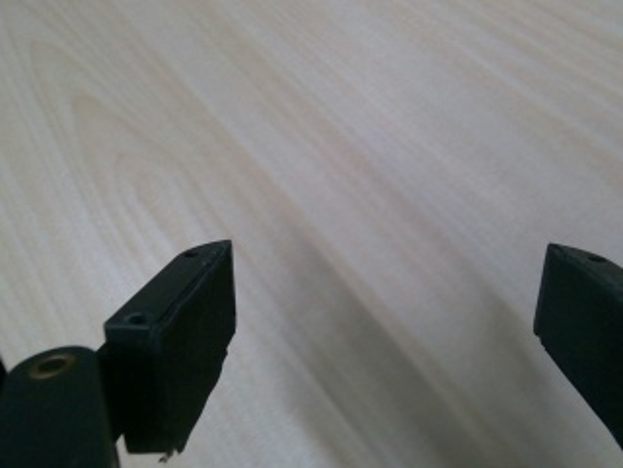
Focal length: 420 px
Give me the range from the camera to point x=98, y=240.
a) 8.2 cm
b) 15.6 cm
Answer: b
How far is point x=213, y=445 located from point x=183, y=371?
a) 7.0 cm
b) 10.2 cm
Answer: a
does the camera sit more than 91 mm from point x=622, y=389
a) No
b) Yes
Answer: a
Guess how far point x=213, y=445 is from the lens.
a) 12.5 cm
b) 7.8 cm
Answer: a
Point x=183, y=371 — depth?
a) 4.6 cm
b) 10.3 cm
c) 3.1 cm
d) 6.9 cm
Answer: d
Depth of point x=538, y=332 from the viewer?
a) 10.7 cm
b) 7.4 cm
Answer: a
